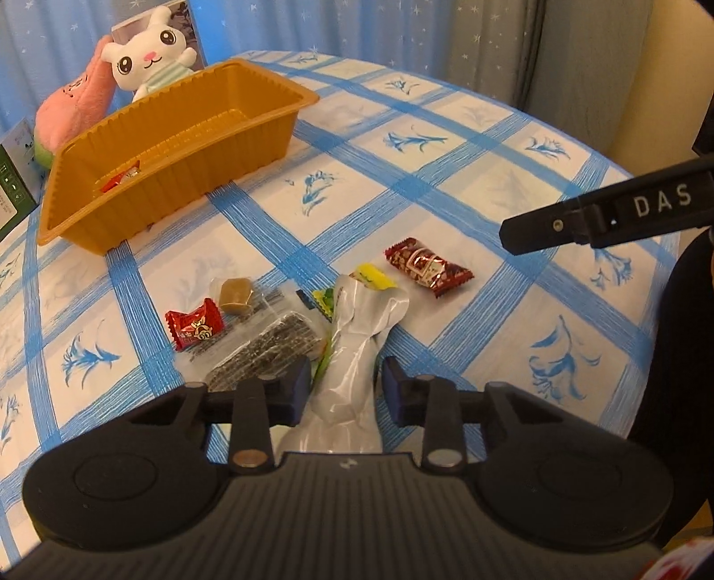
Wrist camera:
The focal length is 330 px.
the spot at pixel (222, 186) depth estimate (mm):
293
the spot at pixel (360, 420) depth estimate (mm):
132
the spot at pixel (93, 352) depth estimate (mm):
194
the spot at pixel (326, 14) depth estimate (mm):
647
the spot at pixel (107, 218) depth estimate (mm):
222
the spot at pixel (473, 72) depth estimate (mm):
1001
the spot at pixel (234, 190) camera depth (mm):
287
spatial distance the spot at pixel (107, 218) to the spot at pixel (93, 352) (mm):
111
